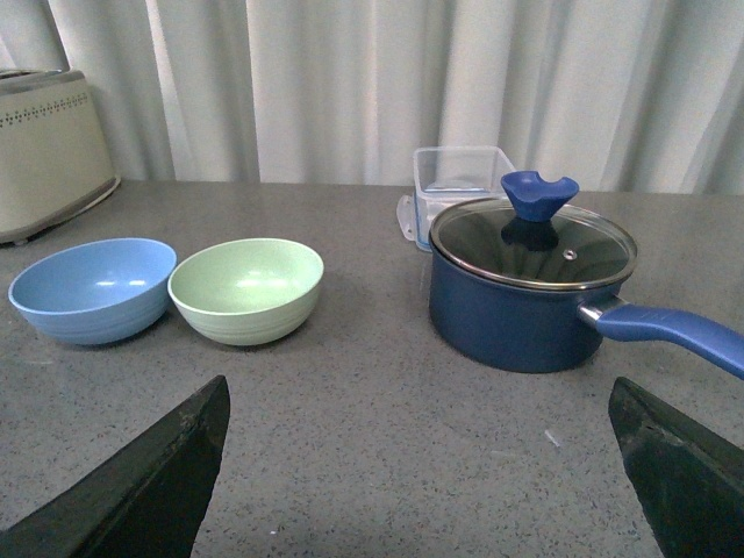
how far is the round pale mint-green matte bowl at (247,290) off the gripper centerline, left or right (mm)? Taken left-right from the claw, the round pale mint-green matte bowl at (247,290) is located 135 mm left.
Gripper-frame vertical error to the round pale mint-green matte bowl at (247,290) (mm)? For the arm to point straight at the round pale mint-green matte bowl at (247,290), its up/down shift in the gripper frame is 168 mm down.
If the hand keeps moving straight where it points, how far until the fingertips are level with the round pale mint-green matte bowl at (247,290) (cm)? The approach depth from the fingertips to the round pale mint-green matte bowl at (247,290) is about 32.3 cm.
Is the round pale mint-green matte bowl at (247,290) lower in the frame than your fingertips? No.
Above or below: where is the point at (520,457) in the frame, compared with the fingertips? In the frame, the point at (520,457) is below the fingertips.
